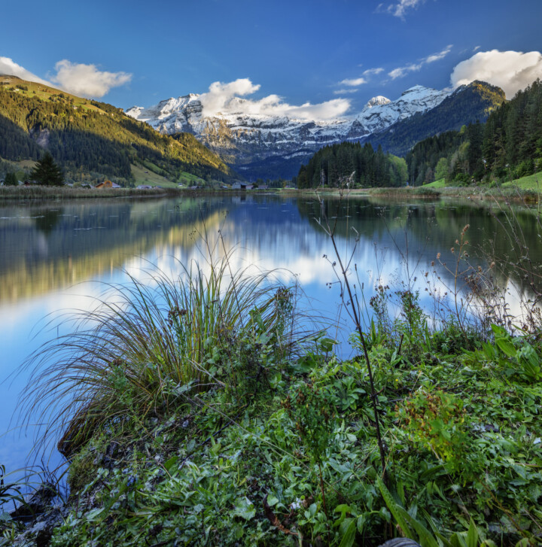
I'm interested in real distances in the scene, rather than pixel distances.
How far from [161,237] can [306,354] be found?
13.1 m

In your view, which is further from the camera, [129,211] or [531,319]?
[129,211]

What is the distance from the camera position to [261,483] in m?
1.91

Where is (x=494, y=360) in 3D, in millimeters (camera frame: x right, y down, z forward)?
(1862, 726, 2797)

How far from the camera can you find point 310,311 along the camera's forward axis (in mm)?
5852

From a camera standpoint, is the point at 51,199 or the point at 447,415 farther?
the point at 51,199

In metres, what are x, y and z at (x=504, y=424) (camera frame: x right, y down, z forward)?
(1.45, 0.94, 2.09)

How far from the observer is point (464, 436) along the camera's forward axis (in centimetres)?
155

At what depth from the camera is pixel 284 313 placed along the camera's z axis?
318 cm

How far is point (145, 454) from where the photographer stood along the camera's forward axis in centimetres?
250

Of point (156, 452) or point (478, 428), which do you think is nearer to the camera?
point (478, 428)

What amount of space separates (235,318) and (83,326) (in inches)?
119

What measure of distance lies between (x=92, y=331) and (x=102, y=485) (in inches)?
115

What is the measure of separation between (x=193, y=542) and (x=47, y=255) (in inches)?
476

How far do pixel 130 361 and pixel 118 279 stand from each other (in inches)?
222

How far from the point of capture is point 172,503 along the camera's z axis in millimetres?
1807

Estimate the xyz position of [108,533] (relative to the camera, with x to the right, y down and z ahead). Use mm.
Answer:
(-849, 1364, 1761)

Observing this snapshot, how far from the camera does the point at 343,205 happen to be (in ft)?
149

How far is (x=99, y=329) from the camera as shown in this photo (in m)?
3.98

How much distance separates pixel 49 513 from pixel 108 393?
1050 millimetres

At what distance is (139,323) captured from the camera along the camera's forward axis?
421 centimetres

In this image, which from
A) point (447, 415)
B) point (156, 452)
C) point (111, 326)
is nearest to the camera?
point (447, 415)

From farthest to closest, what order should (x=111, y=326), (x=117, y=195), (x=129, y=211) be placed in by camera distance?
(x=117, y=195), (x=129, y=211), (x=111, y=326)
